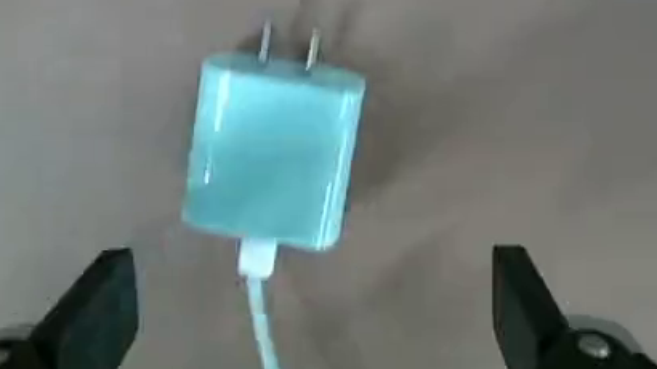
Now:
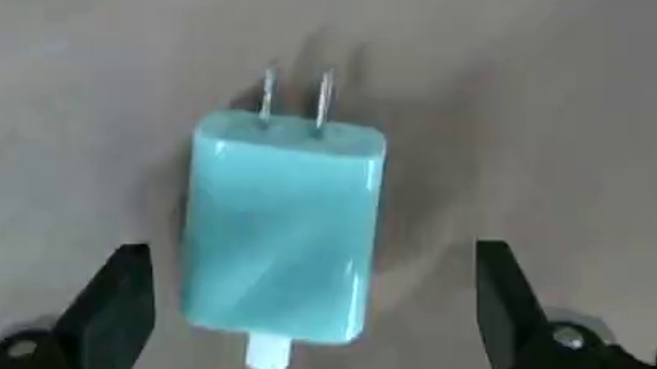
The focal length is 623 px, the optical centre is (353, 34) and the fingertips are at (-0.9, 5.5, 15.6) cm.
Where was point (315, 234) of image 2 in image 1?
[301, 152]
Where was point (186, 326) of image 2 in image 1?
[188, 231]
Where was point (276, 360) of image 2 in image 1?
[263, 264]
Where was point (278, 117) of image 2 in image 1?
[274, 59]
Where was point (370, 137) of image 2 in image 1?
[353, 78]
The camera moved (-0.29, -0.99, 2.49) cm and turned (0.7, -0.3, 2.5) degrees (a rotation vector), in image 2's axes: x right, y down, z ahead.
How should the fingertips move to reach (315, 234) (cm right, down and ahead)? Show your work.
Match in image 1: (301, 152)
Lens distortion: small
Without the rotation = (301, 152) rotated by (-0.7, 0.3, -2.5) degrees = (310, 162)
Disparity in y = 162 - 234 = -72 px
Pixels from centre = 162 - 34 = 128 px
Depth = (focal length * move down - pixels from centre * move ahead) / disparity = (623 * (-0.99) - 128 * 2.49) / (-72) = (-616.77 - 318.72) / (-72) = -935.49 / (-72) = 13.0 cm
Right of the camera = (x - centre x) * depth / focal length = (315 - 353) * 13.0 / 623 = -0.8 cm
Down from the camera = (y - centre y) * depth / focal length = (234 - 34) * 13.0 / 623 = 4.2 cm
From the fingertips = (right, down, depth) - fingertips = (-0.8, 4.2, 13.0) - (-0.9, 5.5, 15.6) = (0.1, -1.3, -2.6) cm
If I closed now, would that point be between the fingertips? maybe
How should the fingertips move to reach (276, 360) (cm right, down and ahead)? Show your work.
Match in image 1: (263, 264)
Lens distortion: small
Without the rotation = (263, 264) rotated by (-0.7, 0.3, -2.5) degrees = (276, 276)
Disparity in y = 276 - 360 = -84 px
Pixels from centre = 276 - 34 = 242 px
Depth = (focal length * move down - pixels from centre * move ahead) / disparity = (623 * (-0.99) - 242 * 2.49) / (-84) = (-616.77 - 602.58) / (-84) = -1219.35 / (-84) = 14.5 cm
Right of the camera = (x - centre x) * depth / focal length = (276 - 353) * 14.5 / 623 = -1.8 cm
Down from the camera = (y - centre y) * depth / focal length = (360 - 34) * 14.5 / 623 = 7.6 cm
From the fingertips = (right, down, depth) - fingertips = (-1.8, 7.6, 14.5) - (-0.9, 5.5, 15.6) = (-0.9, 2.1, -1.1) cm
If I closed now, would that point be between the fingertips? no
